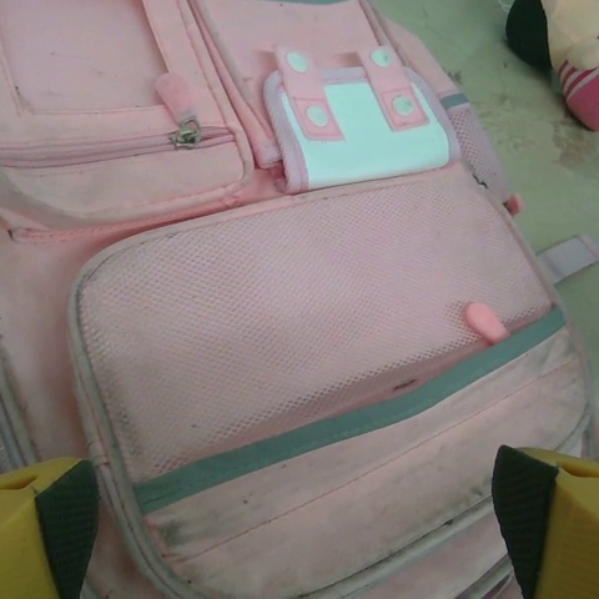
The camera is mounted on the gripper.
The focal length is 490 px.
Is the grey reflective strip at (191,479) on the gripper's line, within 3 centimetres? No.
How far left or right of the fingertips is the pink buckle at (394,90) (centimeters)? Digits only. Positive means right. +6.0
fingertips to the bag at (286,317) under 20 centimetres? Yes.
Give me the depth of the pink strap at (580,252). Give it in centimeters. Digits only. 40.5
Horizontal alignment with the pink strap at (580,252) requires moving which way, left or right? right
How much more forward travel do the fingers need to be level with the grey reflective strip at (191,479) (centimeters)? Digits only. 4.2
Find the distance between the pink buckle at (394,90) and the camera. Give it in centimeters. Digits only. 28.3
